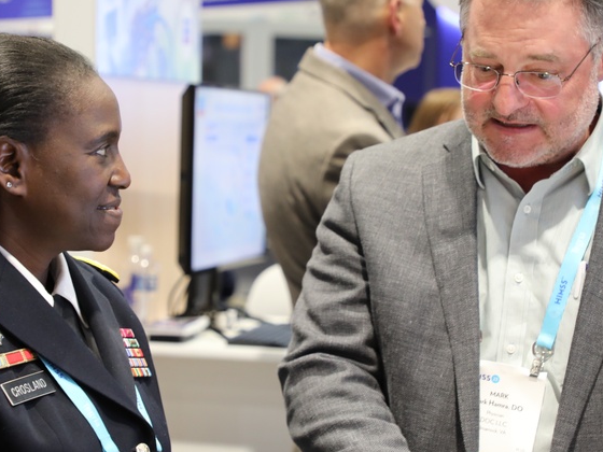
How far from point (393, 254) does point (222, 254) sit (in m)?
1.79

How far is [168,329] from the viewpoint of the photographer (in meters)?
3.04

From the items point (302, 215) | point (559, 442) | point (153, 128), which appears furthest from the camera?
point (153, 128)

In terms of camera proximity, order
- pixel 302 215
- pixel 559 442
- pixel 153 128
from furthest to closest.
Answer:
pixel 153 128
pixel 302 215
pixel 559 442

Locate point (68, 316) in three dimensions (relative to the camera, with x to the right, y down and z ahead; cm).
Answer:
(-34, 13, 157)

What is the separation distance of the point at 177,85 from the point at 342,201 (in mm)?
1930

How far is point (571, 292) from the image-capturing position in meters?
1.55

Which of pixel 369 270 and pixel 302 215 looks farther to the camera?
pixel 302 215

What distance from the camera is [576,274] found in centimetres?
156

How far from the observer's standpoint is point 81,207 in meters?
1.50

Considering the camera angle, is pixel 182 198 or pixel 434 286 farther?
pixel 182 198

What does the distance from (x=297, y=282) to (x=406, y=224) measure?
124 centimetres

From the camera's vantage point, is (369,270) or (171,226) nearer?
(369,270)

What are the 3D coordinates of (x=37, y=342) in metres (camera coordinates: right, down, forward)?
(-0.36, 0.16, 1.44)

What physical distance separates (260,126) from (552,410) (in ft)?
7.78

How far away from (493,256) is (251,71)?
7891 mm

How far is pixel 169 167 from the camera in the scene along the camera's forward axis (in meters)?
3.44

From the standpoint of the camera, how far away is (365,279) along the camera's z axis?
167 centimetres

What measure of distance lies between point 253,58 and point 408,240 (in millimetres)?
7825

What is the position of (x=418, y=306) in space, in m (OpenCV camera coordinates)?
(0.17, 0.12, 1.60)

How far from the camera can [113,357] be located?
5.14ft

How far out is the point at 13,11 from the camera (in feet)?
31.3

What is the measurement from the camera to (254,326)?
3.35 meters
